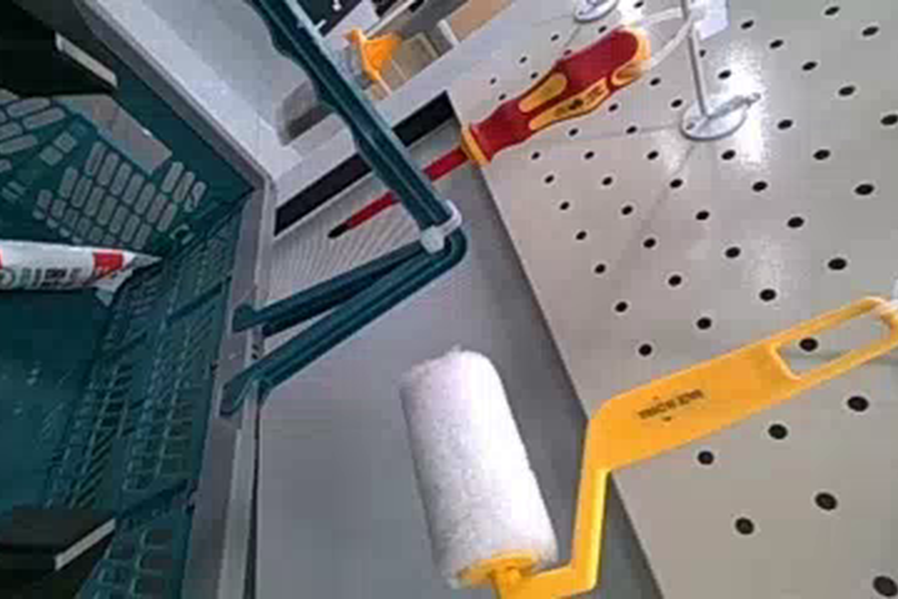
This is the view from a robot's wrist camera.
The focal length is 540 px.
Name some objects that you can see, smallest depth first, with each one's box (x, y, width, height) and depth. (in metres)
- red yellow screwdriver: [329, 27, 322, 213]; 0.270 m
- metal pegboard hook: [681, 0, 80, 140]; 0.308 m

